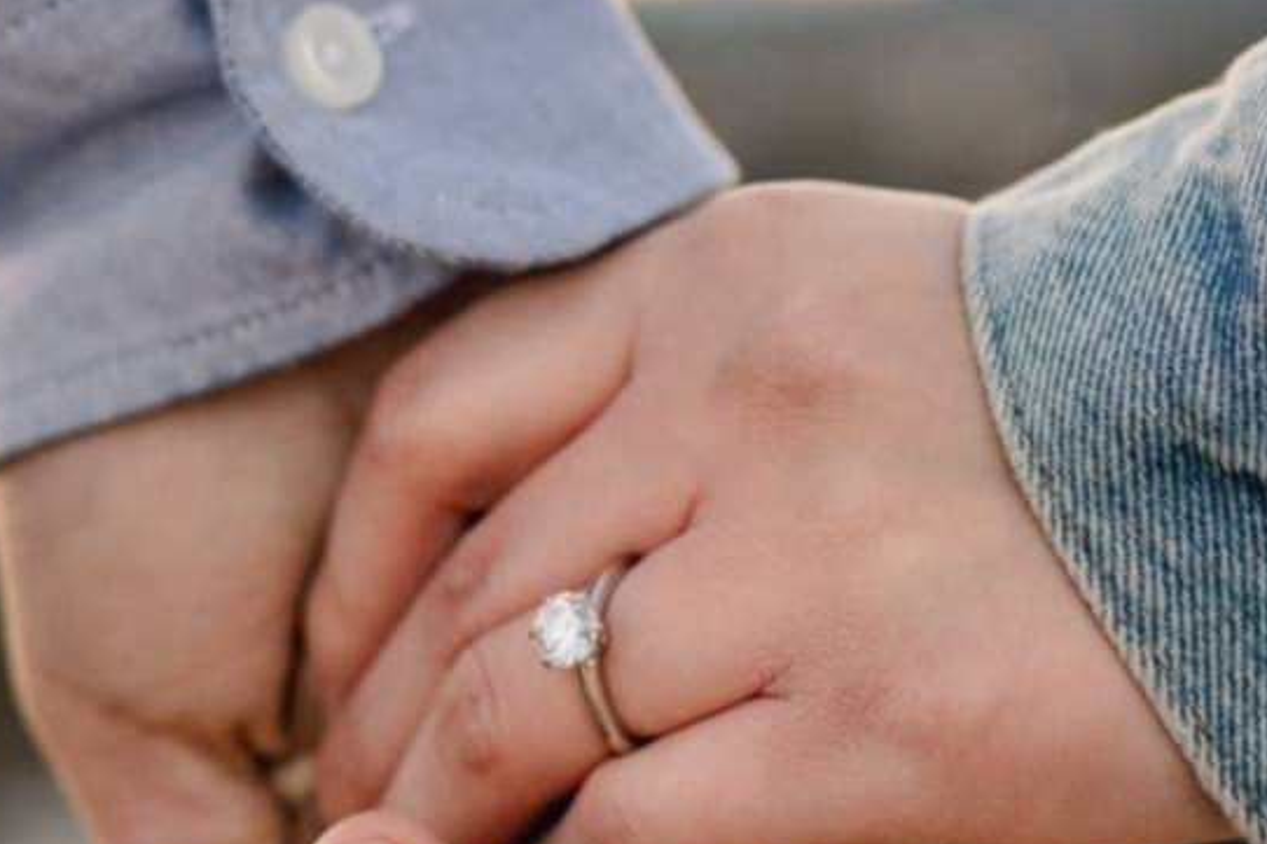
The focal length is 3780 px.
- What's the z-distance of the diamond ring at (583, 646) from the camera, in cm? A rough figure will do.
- Approximately 43 cm.
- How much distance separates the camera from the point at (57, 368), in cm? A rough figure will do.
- Approximately 45 cm.
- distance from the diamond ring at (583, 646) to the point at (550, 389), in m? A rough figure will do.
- Approximately 0.03 m.
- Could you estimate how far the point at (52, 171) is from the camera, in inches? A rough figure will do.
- Approximately 18 in.
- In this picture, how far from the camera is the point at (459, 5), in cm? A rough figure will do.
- Approximately 44 cm.
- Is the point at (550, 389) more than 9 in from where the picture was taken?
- Yes.
